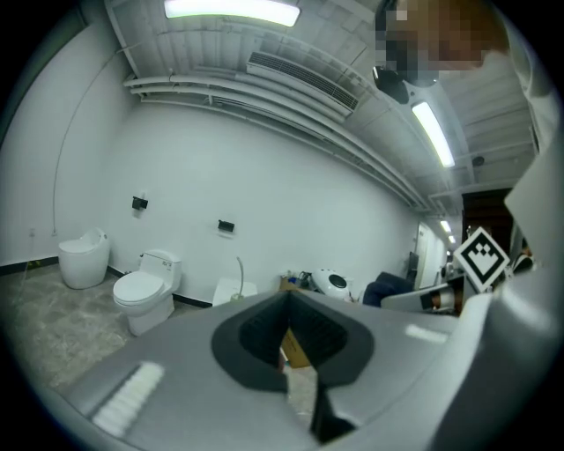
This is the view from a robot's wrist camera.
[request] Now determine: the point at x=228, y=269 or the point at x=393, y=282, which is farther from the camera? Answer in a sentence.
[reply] Seen from the camera, of the point at x=228, y=269 and the point at x=393, y=282 the further one is the point at x=228, y=269.
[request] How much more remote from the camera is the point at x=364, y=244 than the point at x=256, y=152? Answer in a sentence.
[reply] The depth gap between the point at x=256, y=152 and the farther point at x=364, y=244 is 0.58 metres.
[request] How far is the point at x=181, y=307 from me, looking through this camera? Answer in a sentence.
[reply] The distance from the camera to the point at x=181, y=307 is 1.22 metres.
